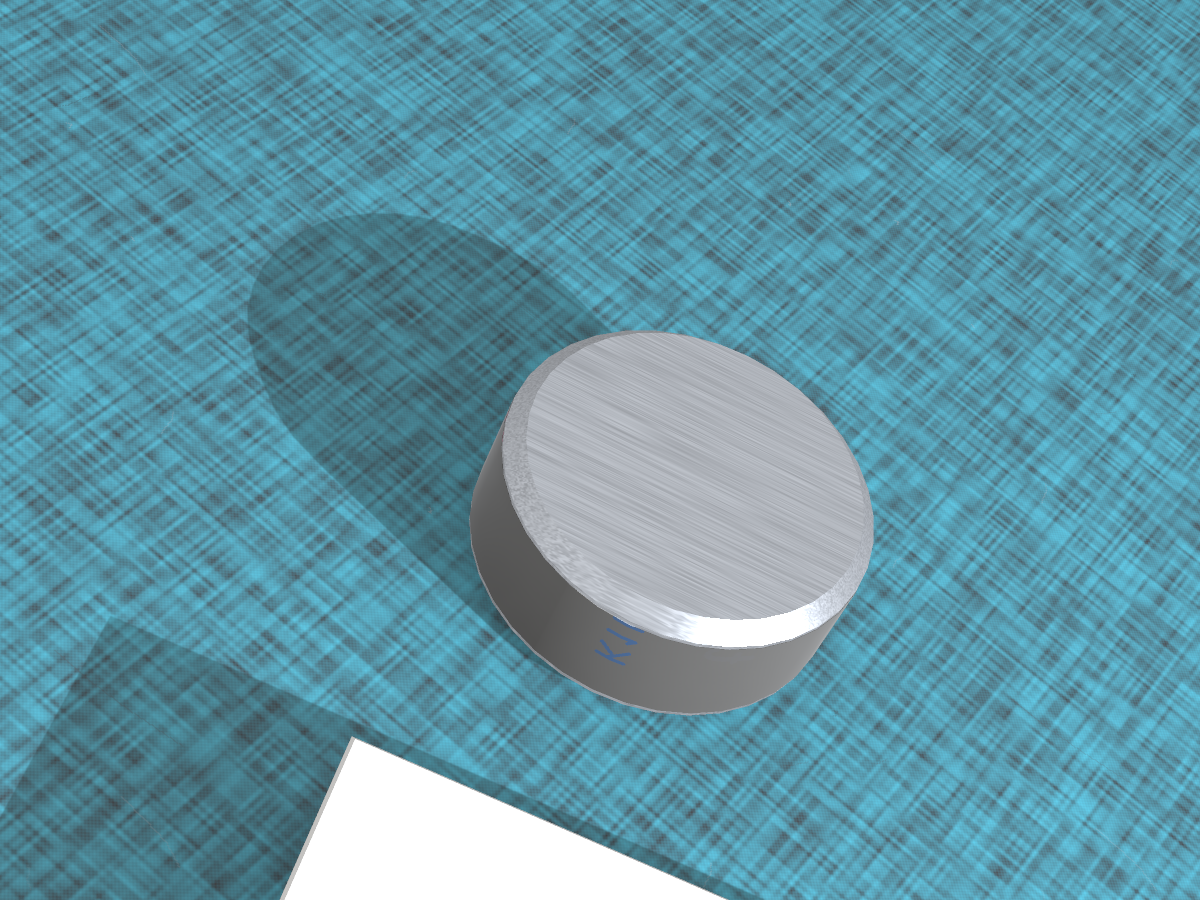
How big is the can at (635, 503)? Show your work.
Real size ≈ 8.2 cm
Edges: (501, 426), (836, 620)
Apparent size = √((836 - 501)² + (620 - 426)²) = 387 px
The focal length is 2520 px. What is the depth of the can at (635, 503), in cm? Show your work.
Distance from the camera = focal length · real size / apparent size = 2520 · 8.2 / 387 = 53.4 cm
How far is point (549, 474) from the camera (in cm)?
52.9
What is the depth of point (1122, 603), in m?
0.61
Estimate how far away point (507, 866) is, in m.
0.47
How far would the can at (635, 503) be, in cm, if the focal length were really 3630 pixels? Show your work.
Distance from the camera = focal length · real size / apparent size = 3630 · 8.2 / 387 = 76.9 cm
